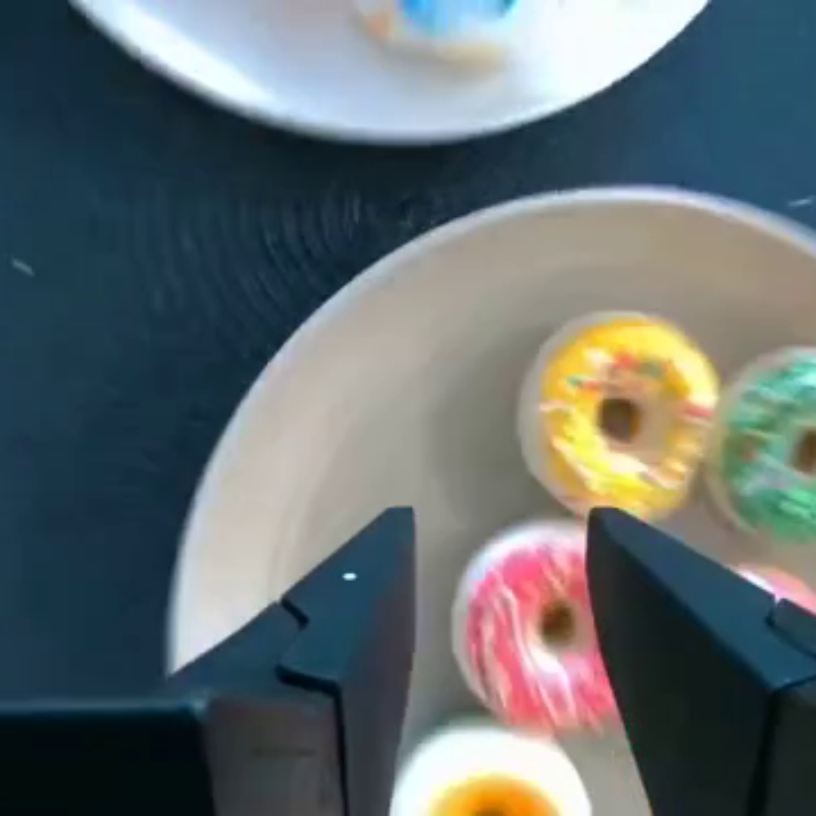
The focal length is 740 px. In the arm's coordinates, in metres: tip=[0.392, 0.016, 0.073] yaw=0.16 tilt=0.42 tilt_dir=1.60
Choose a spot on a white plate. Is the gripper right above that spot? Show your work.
White plate: at (270, 431)
Going straight down, the gripper lands at: (469, 499)
Gap right in the image ≈ -0.049 m
Gap up in the image ≈ 0.017 m
Image right, in the arm's axes = (cos(yaw), sin(yaw)) = (cos(0.16), sin(0.16)) = (0.987, 0.159)
Image up, in the arm's axes = (-sin(yaw), cos(yaw)) = (-0.159, 0.987)
Move = gap right * image right + gap up * image up = -0.049 * (0.987, 0.159) + 0.017 * (-0.159, 0.987) = (-0.051, 0.009) m
Goal = tip + move = (0.392, 0.016) + (-0.051, 0.009) = (0.341, 0.025) m
Length of the move = sqrt((-0.051)^2 + 0.009^2) = 0.052 m
Lined up (within 0.02 m)? 0.052 >= 0.02, so no
